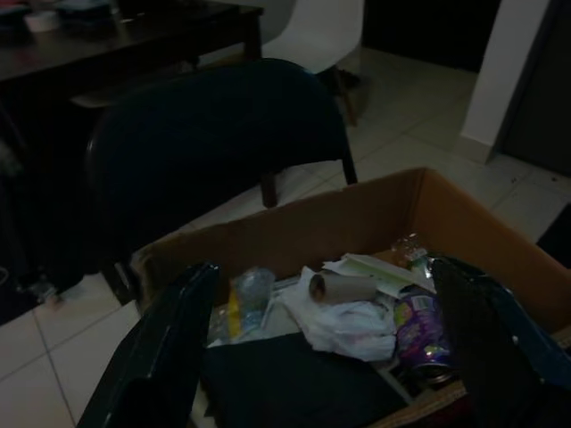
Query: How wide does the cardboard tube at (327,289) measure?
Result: About 3.7 cm, judging by the image.
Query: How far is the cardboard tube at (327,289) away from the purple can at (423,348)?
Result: Roughly 14.0 cm in a straight line.
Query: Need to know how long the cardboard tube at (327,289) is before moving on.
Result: 10.0 cm, roughly.
